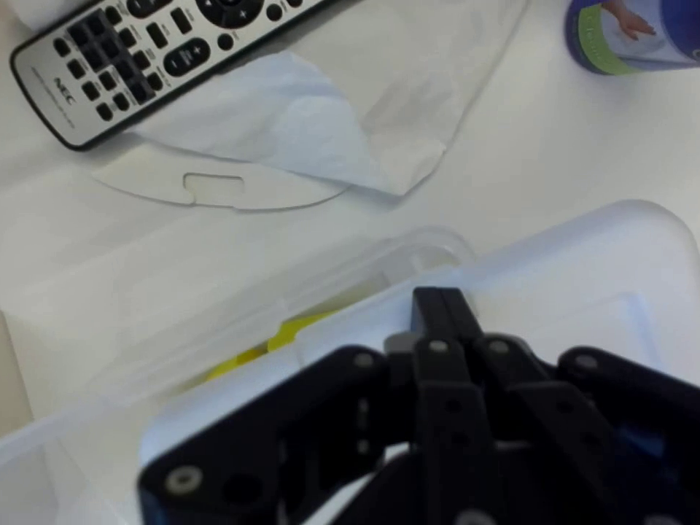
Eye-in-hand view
range the lid at <597, 270> to the remote at <109, 65> = 21 centimeters
the remote at <109, 65>-the lid at <597, 270> closer to camera = The lid
the spot at pixel <351, 294> distance from the spot at pixel <52, 319> = 16 centimeters
the spot at pixel <351, 294> observed depth = 29 centimeters
the spot at pixel <499, 477> distance from lens = 8 centimeters
3D dist the spot at pixel <162, 226> to the spot at pixel <499, 477> = 23 centimeters
camera range to the spot at pixel <52, 319> = 28 centimeters
distance camera to the spot at pixel <496, 97> = 28 centimeters
